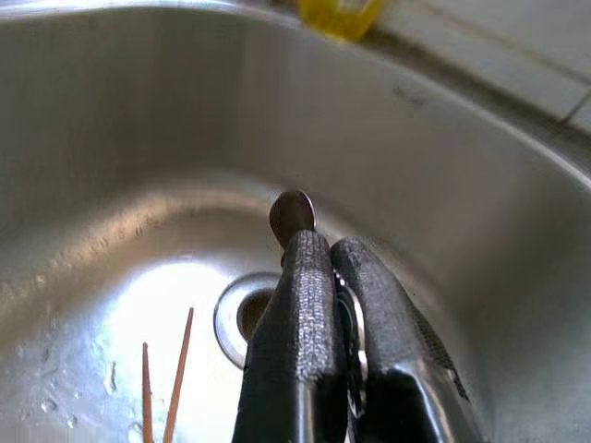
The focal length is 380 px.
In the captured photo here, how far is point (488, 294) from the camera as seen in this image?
12.30 inches

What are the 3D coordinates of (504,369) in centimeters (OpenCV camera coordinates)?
(16.0, 11.7, 29.1)

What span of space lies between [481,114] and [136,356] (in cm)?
32.4

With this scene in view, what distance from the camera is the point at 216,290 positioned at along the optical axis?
13.88 inches

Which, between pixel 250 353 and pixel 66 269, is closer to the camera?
pixel 250 353

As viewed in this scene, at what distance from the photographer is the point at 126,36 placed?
0.894 feet

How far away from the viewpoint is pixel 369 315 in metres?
0.07

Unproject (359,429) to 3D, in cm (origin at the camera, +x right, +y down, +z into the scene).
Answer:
(1.0, 3.5, 6.2)

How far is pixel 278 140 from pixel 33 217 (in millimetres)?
218

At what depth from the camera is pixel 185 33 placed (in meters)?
0.29

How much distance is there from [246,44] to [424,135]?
16.5 cm

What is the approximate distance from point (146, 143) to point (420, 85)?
239mm

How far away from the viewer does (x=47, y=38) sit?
0.24 metres

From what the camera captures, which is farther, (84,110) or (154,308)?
(154,308)

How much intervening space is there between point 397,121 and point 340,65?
0.07 metres

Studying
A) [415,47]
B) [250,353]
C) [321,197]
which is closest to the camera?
[250,353]

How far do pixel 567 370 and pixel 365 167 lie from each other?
0.21m

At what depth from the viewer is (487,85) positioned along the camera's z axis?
0.31m

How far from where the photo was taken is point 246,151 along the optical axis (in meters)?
0.39

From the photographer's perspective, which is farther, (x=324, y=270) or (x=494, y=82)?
(x=494, y=82)

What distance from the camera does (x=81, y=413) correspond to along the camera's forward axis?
0.27m

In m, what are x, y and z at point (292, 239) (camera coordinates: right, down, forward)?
(-0.001, 0.005, 0.093)

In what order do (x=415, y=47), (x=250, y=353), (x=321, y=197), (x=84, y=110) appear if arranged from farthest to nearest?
(x=321, y=197)
(x=415, y=47)
(x=84, y=110)
(x=250, y=353)
